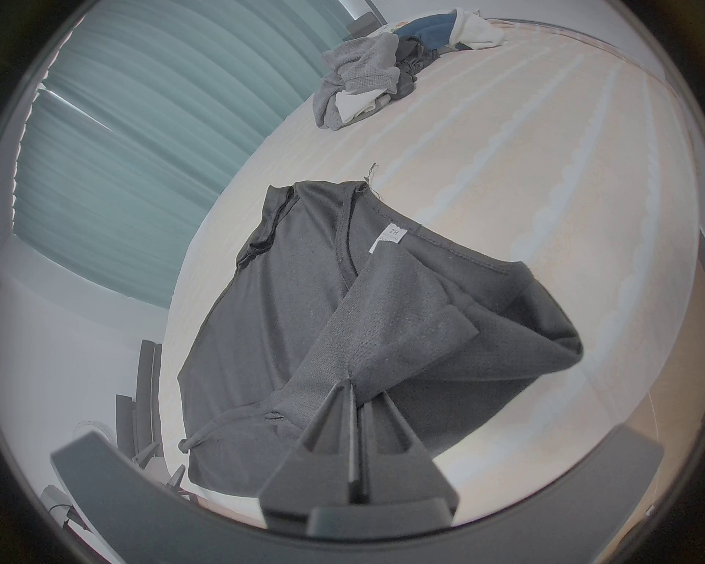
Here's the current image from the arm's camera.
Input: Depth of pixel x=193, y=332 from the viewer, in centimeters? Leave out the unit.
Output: 42
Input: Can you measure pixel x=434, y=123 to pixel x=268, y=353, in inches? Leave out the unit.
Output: 13
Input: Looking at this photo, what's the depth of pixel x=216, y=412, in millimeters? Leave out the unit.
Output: 212
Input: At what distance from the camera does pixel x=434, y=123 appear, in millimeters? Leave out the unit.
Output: 181
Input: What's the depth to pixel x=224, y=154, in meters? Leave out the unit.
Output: 1.03
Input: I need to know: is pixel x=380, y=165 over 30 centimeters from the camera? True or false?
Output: False.
